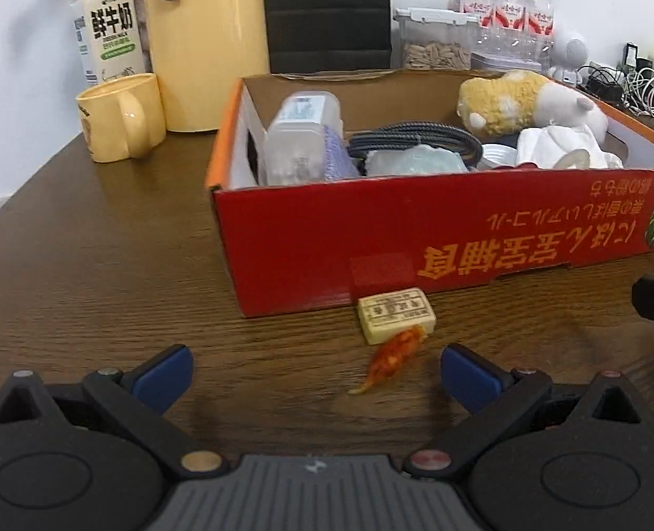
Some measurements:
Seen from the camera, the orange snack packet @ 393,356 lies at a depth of 15.5 cm.
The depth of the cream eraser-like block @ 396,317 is 17.0 cm.
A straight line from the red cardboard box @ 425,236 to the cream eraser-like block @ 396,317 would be 3.7 cm long.
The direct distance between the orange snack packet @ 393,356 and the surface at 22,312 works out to 22.2 cm.
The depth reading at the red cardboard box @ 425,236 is 16.7 cm.
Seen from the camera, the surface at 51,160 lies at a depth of 39.0 cm.
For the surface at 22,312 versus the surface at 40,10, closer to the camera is the surface at 22,312.
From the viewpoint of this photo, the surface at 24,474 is 4.4 cm away.
